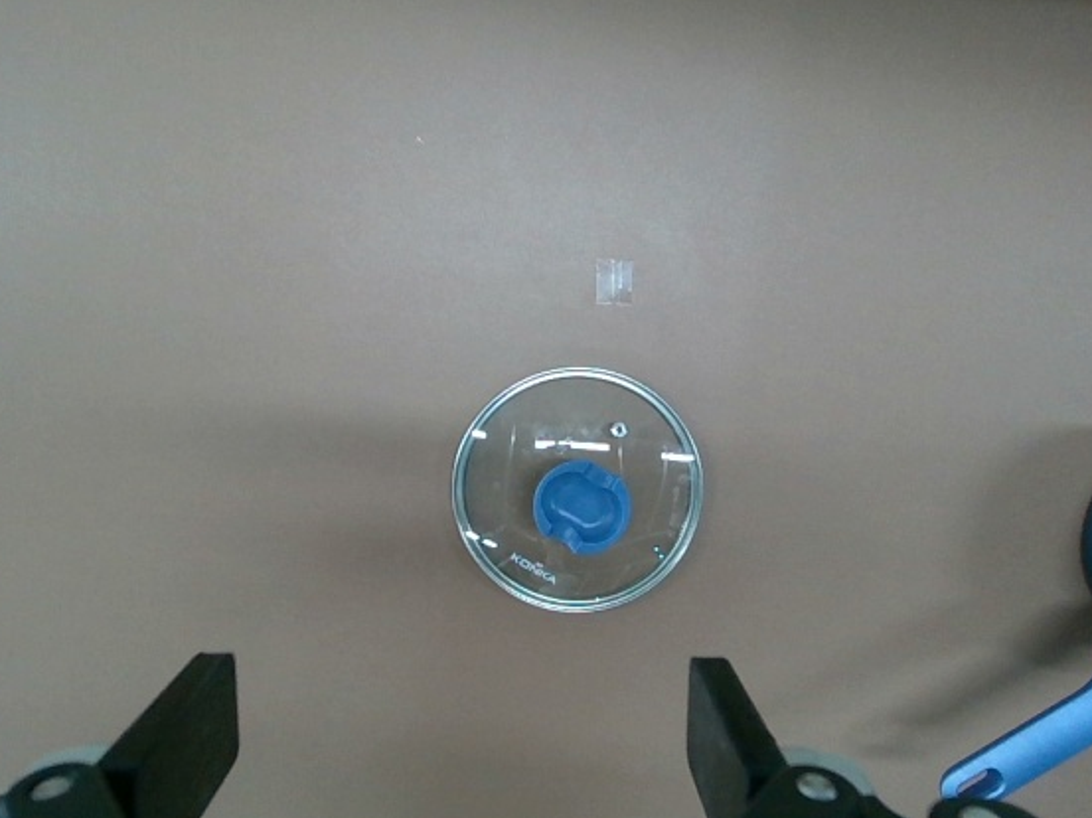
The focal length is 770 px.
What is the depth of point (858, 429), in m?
0.53
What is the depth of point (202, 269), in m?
0.52
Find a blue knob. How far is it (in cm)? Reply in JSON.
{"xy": [579, 496], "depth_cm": 47.9}
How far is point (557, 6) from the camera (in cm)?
49.8
